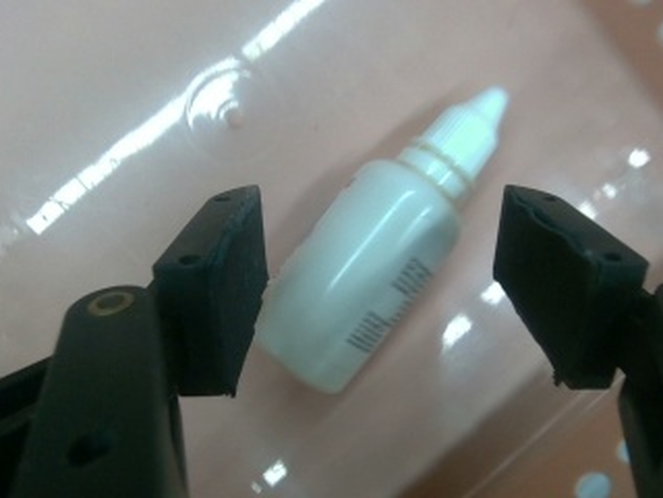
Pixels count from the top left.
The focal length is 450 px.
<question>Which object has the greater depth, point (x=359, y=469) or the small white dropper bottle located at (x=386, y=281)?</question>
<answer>Point (x=359, y=469)</answer>
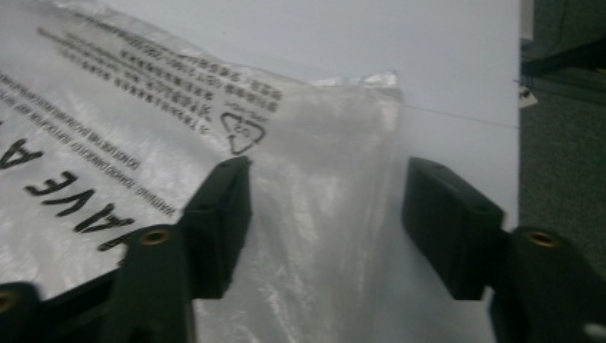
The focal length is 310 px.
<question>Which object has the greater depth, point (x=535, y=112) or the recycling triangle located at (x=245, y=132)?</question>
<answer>Point (x=535, y=112)</answer>
